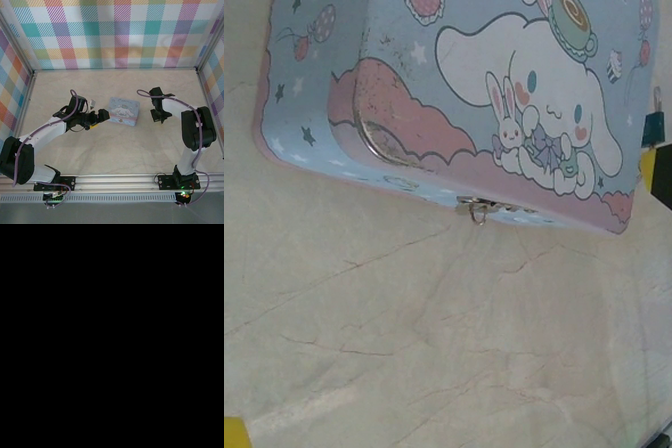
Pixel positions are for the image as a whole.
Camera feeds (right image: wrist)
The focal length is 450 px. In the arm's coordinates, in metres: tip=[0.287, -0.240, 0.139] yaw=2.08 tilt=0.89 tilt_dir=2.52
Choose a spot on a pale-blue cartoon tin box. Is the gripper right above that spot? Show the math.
Pale-blue cartoon tin box: pixel (456, 98)
Going straight down, the gripper lands at: (240, 339)
Error right in the picture ≈ 0.040 m
Error up in the picture ≈ 0.083 m
Picture right, in the arm's axes = (cos(yaw), sin(yaw)) = (cos(2.08), sin(2.08)) = (-0.487, 0.873)
Picture up, in the arm's axes = (-sin(yaw), cos(yaw)) = (-0.873, -0.487)
Move = error right · picture right + error up · picture up = 0.040 · (-0.487, 0.873) + 0.083 · (-0.873, -0.487) = (-0.092, -0.006) m
New position = tip + move = (0.287, -0.240) + (-0.092, -0.006) = (0.195, -0.246) m
Length of the move = √((-0.092)² + (-0.006)²) = 0.092 m
Lined up (within 0.02 m)? 0.092 ≥ 0.02, so no
